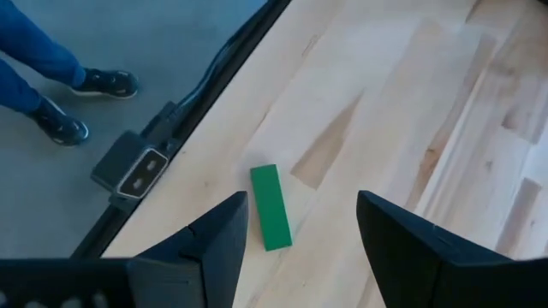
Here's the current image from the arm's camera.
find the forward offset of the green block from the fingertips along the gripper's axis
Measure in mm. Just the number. 123
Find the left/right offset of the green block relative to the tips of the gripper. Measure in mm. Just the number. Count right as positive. -18
